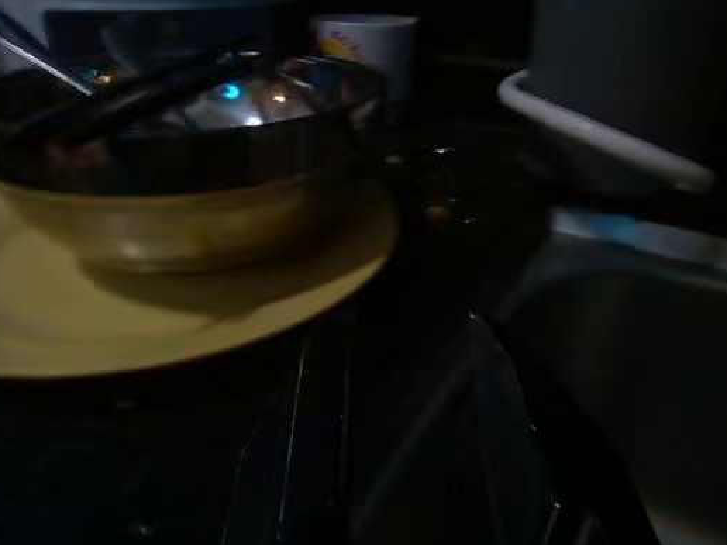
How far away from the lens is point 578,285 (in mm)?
324

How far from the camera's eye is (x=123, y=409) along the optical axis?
17.6 cm

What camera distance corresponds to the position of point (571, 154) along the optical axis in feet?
1.05

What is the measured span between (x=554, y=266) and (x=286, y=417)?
27.9 cm

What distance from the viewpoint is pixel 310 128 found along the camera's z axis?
186 millimetres

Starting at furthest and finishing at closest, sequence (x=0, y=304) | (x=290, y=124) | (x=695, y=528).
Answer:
(x=695, y=528)
(x=0, y=304)
(x=290, y=124)

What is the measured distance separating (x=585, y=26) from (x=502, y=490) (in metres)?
0.29

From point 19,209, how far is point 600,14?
0.29 meters

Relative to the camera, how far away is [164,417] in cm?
17.4

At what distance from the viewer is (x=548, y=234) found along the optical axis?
0.35m

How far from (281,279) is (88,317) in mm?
72

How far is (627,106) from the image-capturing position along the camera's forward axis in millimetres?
308

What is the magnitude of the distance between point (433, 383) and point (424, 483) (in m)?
0.04

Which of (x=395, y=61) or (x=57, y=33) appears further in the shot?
(x=395, y=61)

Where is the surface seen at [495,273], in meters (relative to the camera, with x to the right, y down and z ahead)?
(0.066, 0.000, 0.291)

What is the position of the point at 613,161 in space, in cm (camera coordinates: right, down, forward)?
(13.3, -5.9, 30.3)

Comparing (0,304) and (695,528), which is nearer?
(0,304)

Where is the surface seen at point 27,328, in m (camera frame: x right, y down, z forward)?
(-0.119, 0.020, 0.203)

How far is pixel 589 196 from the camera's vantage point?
13.73 inches

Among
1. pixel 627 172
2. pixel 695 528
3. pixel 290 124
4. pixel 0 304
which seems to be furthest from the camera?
pixel 695 528

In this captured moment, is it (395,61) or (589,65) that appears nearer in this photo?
(589,65)

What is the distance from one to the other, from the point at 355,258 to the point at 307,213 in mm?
28

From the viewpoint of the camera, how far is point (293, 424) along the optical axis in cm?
7.5
